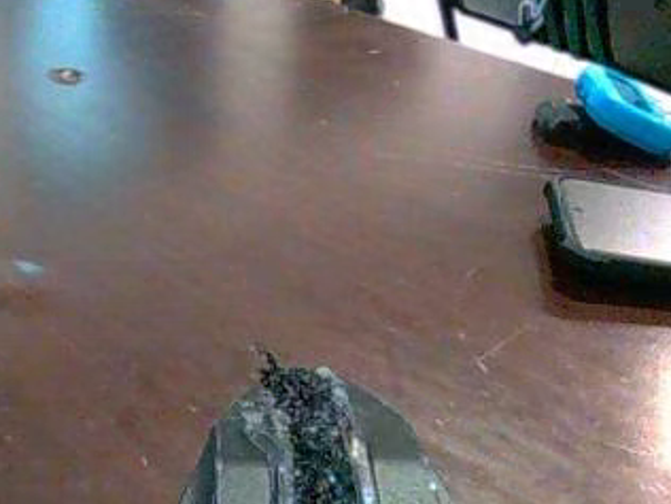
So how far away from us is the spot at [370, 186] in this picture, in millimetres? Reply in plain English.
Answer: I'd estimate 437 millimeters.
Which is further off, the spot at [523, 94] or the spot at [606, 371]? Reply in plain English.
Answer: I'd go with the spot at [523, 94].
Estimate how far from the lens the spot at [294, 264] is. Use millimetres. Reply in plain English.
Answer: The camera is 366 millimeters from the spot at [294, 264].
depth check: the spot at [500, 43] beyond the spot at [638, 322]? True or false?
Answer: true
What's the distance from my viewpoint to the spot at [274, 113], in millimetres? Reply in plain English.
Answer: About 503 millimeters.
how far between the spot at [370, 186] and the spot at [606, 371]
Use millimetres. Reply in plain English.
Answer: 157 millimeters or so.
